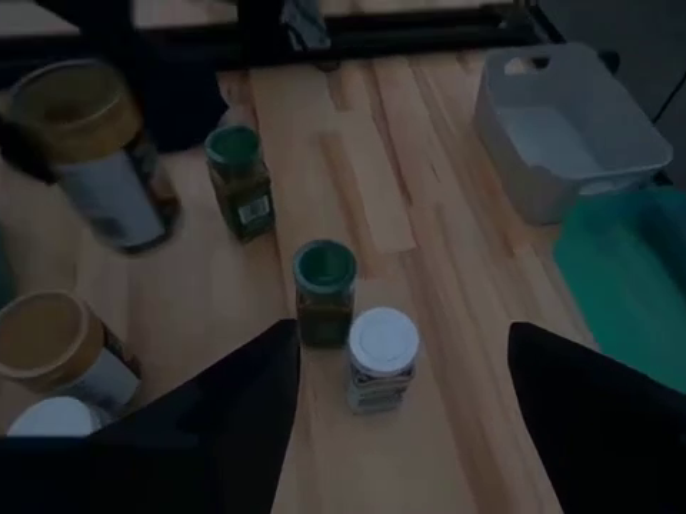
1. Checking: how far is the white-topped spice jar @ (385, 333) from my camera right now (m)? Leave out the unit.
0.301
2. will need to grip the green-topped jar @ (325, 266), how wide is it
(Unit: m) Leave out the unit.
0.040
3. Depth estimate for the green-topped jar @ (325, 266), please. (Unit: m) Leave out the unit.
0.328
